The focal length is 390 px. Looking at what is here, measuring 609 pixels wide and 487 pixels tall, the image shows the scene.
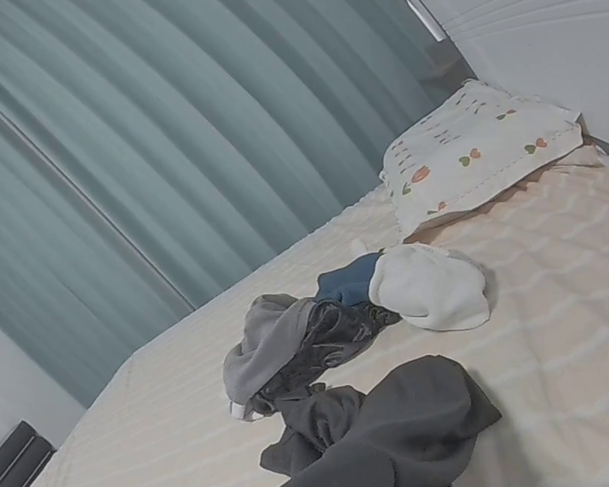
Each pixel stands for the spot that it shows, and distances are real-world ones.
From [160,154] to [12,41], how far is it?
3.372ft

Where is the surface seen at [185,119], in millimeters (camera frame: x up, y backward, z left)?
(584, -1771, 505)

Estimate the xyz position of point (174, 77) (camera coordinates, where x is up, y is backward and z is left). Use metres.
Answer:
(0.764, -1.700, 0.524)

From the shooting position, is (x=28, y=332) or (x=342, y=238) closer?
(x=342, y=238)

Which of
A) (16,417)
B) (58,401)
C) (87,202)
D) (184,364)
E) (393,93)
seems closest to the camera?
(184,364)

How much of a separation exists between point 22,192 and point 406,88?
2.082 metres

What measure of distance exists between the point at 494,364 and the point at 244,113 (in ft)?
5.031

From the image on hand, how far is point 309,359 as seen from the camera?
67.4 cm

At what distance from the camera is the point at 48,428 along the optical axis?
236.4cm

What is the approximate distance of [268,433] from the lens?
601 millimetres

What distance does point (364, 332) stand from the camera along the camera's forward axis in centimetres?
66.8

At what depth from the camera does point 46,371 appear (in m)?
2.616

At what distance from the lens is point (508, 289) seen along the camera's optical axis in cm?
56.3

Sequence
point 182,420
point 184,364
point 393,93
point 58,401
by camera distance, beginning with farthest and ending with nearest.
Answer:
1. point 58,401
2. point 393,93
3. point 184,364
4. point 182,420

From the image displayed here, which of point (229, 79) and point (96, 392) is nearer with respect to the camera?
point (229, 79)

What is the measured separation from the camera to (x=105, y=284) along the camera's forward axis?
85.79 inches

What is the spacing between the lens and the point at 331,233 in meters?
1.370

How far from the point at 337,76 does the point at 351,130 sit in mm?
223

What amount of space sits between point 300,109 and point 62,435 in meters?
2.881

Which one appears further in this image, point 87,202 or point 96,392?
point 96,392

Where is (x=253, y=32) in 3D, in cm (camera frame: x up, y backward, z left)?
(87.5, -161.4, 15.8)

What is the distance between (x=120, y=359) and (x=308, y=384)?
226.4 centimetres

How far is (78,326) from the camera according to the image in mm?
2359
